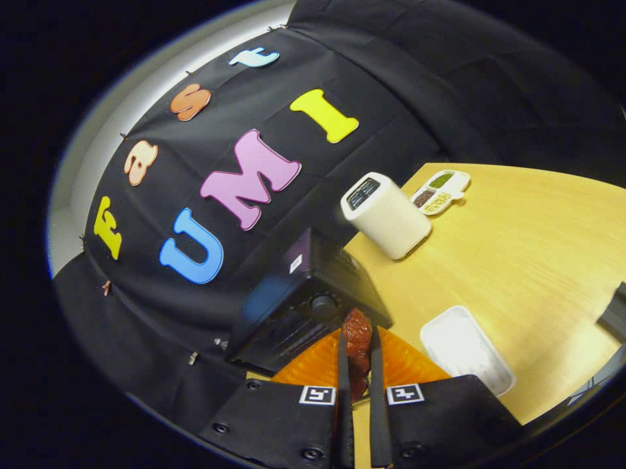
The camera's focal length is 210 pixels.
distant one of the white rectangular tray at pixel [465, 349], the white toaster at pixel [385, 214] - The white toaster.
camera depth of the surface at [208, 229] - 33.4 inches.
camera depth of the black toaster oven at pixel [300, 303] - 11.3 inches.
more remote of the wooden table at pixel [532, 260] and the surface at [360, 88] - The surface at [360, 88].
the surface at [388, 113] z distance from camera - 30.5 inches.
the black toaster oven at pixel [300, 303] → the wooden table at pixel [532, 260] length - 13.2 inches.
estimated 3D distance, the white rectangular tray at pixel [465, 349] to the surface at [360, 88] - 43.2 inches.
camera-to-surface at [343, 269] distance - 15.1 inches.
